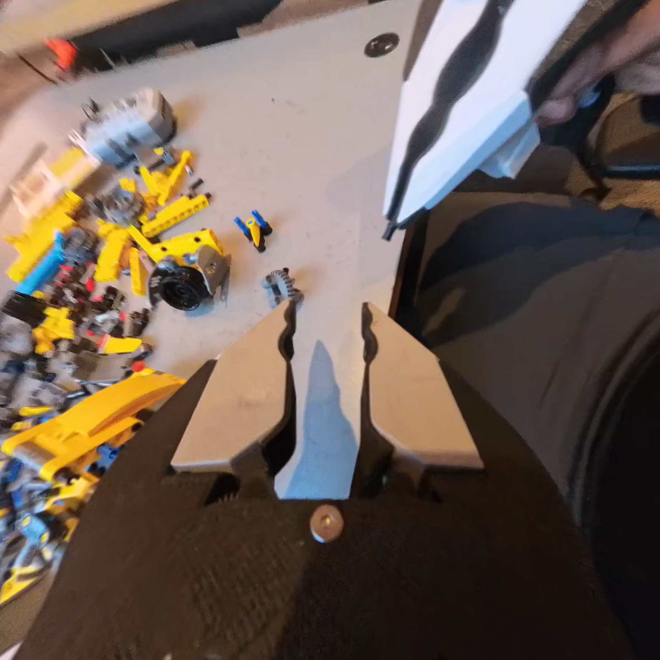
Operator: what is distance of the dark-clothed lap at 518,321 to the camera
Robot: 24.2 centimeters
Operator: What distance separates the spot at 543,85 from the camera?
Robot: 10.1 centimeters
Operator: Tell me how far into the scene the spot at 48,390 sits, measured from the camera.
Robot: 23.9 centimeters
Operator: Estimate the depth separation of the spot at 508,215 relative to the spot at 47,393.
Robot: 4.1 centimeters
